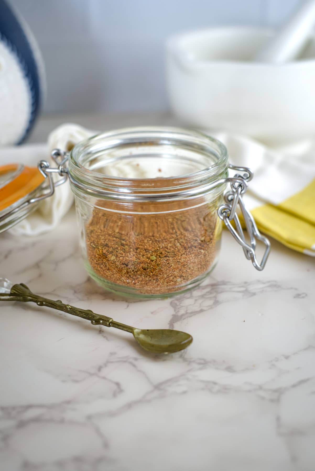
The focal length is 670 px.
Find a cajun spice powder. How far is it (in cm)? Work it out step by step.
Location: (152, 244)
Edges: (86, 248), (219, 237)
Span in the image = √((219 - 86)² + (248 - 237)²) = 133 px
Real span ≈ 7.5 cm
Depth = focal length · real span / span in the image = 670 · 7.5 / 133 = 37.8 cm
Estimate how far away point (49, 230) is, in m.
0.473
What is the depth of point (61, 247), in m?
0.453
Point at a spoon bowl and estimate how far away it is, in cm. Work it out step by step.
Location: (162, 340)
Edges: (134, 337), (191, 342)
Span in the image = √((191 - 134)² + (342 - 337)²) = 57 px
Real span ≈ 3.0 cm
Depth = focal length · real span / span in the image = 670 · 3.0 / 57 = 35.3 cm
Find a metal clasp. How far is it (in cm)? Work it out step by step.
Location: (248, 218)
Edges: (229, 166), (256, 269)
Span in the image = √((256 - 229)² + (269 - 166)²) = 106 px
Real span ≈ 6.2 cm
Depth = focal length · real span / span in the image = 670 · 6.2 / 106 = 39.2 cm
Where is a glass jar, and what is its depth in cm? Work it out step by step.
Location: (149, 208)
Edges: (146, 127), (151, 296)
Span in the image = √((151 - 146)² + (296 - 127)²) = 169 px
Real span ≈ 9.5 cm
Depth = focal length · real span / span in the image = 670 · 9.5 / 169 = 37.7 cm
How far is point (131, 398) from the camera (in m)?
0.324
